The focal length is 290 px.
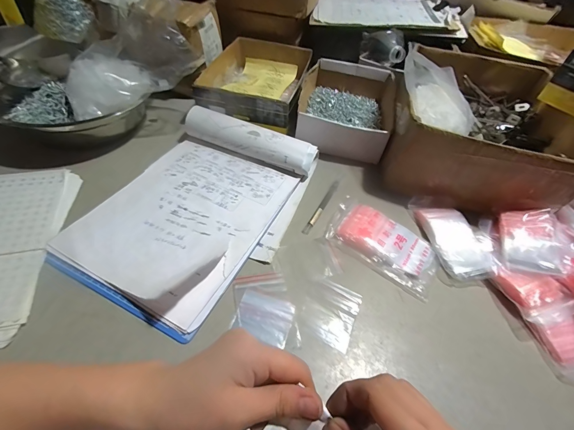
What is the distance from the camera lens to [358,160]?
523mm

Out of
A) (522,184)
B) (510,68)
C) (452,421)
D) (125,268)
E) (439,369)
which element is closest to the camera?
(452,421)

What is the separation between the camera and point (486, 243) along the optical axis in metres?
0.408

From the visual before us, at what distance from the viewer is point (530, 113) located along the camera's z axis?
559 millimetres

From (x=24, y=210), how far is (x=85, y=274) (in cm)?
14.4

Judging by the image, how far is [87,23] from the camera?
64.6cm

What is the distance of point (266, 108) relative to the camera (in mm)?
501

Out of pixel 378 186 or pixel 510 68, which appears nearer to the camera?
pixel 378 186

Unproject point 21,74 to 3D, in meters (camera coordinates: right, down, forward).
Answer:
(-0.441, -0.234, 0.487)

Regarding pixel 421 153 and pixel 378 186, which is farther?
pixel 378 186

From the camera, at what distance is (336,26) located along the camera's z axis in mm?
660

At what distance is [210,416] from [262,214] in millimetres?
253

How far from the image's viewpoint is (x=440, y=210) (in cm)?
43.4

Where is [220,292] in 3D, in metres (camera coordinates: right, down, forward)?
(-0.076, 0.089, 0.335)

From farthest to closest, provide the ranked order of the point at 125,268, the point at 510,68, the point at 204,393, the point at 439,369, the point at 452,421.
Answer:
1. the point at 510,68
2. the point at 125,268
3. the point at 439,369
4. the point at 452,421
5. the point at 204,393

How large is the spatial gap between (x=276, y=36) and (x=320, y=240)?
52.7 centimetres

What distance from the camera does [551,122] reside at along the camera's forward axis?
0.542m

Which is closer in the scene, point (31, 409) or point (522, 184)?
point (31, 409)

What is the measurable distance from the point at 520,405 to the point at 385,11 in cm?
79.1

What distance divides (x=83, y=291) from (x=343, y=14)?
766 millimetres

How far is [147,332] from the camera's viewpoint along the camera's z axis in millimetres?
304

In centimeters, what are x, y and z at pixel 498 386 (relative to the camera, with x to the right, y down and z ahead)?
(21.3, 17.3, 29.5)

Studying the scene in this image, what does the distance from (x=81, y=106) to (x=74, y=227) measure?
8.24 inches
